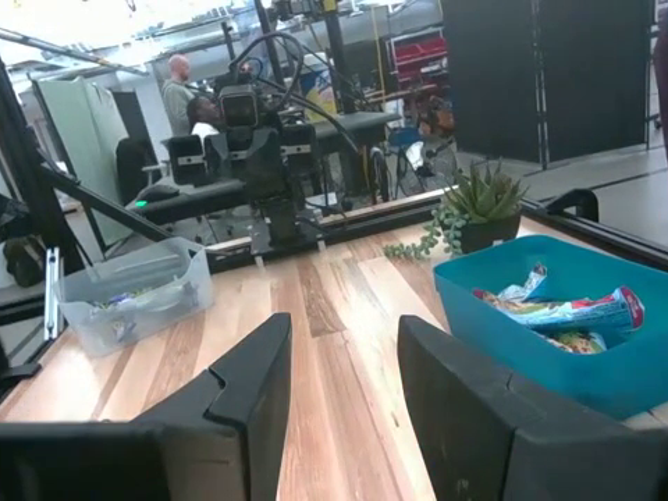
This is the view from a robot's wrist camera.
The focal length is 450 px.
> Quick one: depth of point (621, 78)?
around 349.0 cm
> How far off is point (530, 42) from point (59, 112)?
around 370.9 cm
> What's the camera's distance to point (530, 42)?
around 355.3 cm
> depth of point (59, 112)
around 342.0 cm
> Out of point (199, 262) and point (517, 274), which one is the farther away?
point (199, 262)
